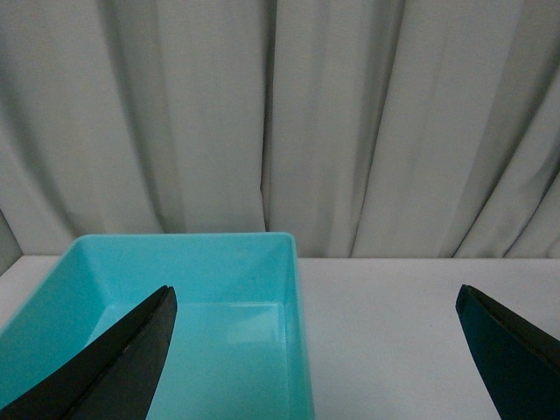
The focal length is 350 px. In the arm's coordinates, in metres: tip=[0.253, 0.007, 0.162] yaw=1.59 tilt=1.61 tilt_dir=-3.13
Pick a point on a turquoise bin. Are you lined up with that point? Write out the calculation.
Turquoise bin: at (236, 365)
Where the gripper would land if it went straight down: below the image
Offset right in the image: about -0.048 m
Offset up in the image: about 0.170 m
Image right, in the arm's axes = (cos(yaw), sin(yaw)) = (cos(1.59), sin(1.59)) = (-0.019, 1.000)
Image up, in the arm's axes = (-sin(yaw), cos(yaw)) = (-1.000, -0.019)
Move = offset right * image right + offset up * image up = -0.048 * (-0.019, 1.000) + 0.170 * (-1.000, -0.019) = (-0.169, -0.051) m
New position = tip + move = (0.253, 0.007) + (-0.169, -0.051) = (0.084, -0.044) m
Distance to move = sqrt((-0.169)^2 + (-0.051)^2) = 0.177 m
Lined up (within 0.02 m)? 0.177 >= 0.02, so no
